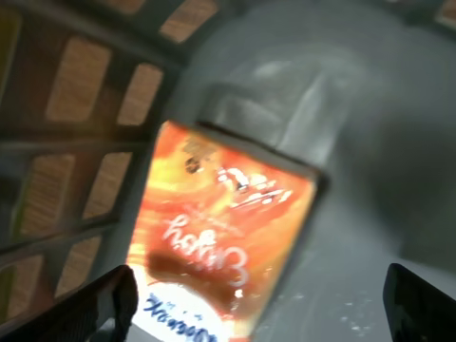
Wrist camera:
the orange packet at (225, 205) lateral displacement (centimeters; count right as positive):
-1.0
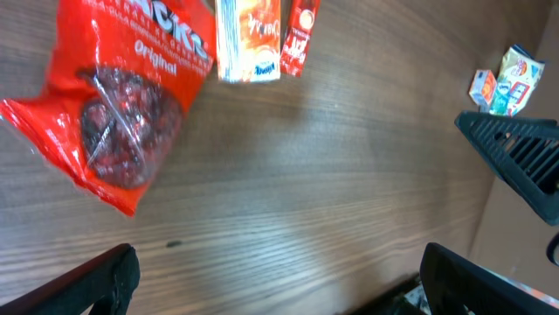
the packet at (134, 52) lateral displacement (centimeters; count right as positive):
-8.0
